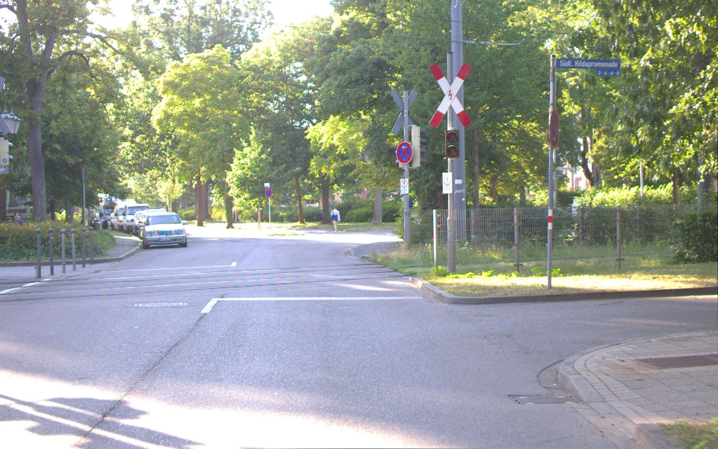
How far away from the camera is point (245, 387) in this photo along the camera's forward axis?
11.2m

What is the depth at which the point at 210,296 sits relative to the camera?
21.5 metres

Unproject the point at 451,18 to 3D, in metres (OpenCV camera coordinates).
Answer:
(2.79, -5.90, 37.72)

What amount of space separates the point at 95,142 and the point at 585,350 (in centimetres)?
4334

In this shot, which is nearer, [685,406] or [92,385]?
[685,406]

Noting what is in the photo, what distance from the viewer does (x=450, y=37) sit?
3726 cm

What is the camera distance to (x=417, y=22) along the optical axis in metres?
38.9

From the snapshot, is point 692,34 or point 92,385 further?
point 692,34

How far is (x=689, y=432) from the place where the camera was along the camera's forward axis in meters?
8.26

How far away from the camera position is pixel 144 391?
1118 centimetres

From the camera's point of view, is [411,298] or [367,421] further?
[411,298]

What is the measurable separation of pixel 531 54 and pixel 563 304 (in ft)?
71.6

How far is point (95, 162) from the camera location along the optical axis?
55.2m

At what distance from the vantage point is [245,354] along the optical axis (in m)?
13.4

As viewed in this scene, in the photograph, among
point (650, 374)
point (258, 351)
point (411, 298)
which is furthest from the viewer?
point (411, 298)

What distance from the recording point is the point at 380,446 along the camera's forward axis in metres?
8.38

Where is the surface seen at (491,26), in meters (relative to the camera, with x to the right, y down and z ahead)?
(4.04, -5.77, 38.40)

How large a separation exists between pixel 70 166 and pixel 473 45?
23745mm

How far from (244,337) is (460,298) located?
514 centimetres

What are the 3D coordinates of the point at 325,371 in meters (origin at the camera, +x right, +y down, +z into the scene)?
(-0.30, 1.43, 12.15)

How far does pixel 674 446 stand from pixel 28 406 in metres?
5.13

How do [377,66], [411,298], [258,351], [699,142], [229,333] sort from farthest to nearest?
[377,66] → [699,142] → [411,298] → [229,333] → [258,351]

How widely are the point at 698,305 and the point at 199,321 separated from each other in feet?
22.8
